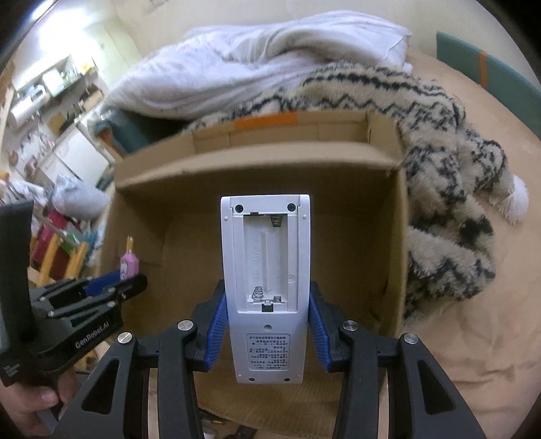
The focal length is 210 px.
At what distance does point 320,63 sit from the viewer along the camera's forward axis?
1.369 ft

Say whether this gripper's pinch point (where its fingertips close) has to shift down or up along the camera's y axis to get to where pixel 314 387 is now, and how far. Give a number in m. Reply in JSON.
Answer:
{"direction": "down", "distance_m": 0.118}

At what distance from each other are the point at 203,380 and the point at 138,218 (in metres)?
0.218

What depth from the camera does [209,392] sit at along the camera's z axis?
0.608ft

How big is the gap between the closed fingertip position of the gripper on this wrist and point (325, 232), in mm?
107

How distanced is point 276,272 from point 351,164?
7.7cm

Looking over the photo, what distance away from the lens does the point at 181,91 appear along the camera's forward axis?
0.368 meters

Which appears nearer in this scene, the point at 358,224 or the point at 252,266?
the point at 252,266

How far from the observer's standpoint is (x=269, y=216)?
10.7cm

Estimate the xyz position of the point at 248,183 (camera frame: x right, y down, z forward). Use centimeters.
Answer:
(-1.7, -4.1, 16.2)

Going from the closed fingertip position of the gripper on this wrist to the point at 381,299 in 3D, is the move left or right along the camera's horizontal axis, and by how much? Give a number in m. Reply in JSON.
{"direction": "right", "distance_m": 0.080}

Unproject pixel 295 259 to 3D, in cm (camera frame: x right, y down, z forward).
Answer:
(1.3, 1.3, 10.2)

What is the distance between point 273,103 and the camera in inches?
12.32

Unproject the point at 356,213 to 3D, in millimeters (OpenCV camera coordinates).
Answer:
(88, -21, 198)

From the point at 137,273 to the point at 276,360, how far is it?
16.0cm

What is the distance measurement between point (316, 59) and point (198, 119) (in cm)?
36.9

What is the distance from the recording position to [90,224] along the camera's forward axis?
1443 mm

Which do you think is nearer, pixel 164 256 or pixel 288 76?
pixel 164 256

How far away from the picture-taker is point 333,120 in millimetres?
249

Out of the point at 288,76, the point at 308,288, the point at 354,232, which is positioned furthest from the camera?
the point at 288,76

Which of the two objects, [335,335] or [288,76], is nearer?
[335,335]

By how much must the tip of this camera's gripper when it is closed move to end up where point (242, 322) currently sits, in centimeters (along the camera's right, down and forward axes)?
(-1.5, 1.0, -2.6)

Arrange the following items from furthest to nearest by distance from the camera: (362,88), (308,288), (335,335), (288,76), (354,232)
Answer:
(288,76), (362,88), (354,232), (308,288), (335,335)

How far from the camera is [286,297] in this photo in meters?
0.106

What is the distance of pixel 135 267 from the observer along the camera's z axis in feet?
0.573

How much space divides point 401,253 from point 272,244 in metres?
0.072

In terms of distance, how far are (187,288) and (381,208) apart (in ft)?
0.786
